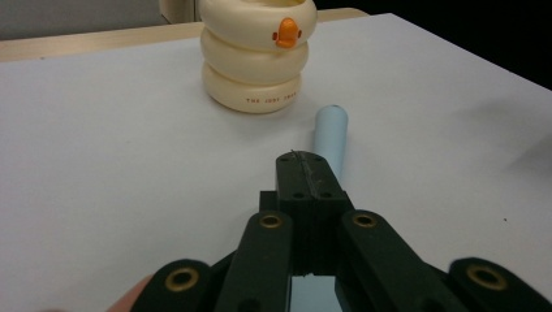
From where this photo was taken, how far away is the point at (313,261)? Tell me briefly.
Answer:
About 3.3 inches.
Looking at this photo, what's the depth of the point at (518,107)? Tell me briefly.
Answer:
Around 15.7 inches.
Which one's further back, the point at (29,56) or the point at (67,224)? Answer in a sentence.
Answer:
The point at (29,56) is farther.
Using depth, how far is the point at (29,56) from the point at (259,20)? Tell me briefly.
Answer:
roughly 11.3 inches
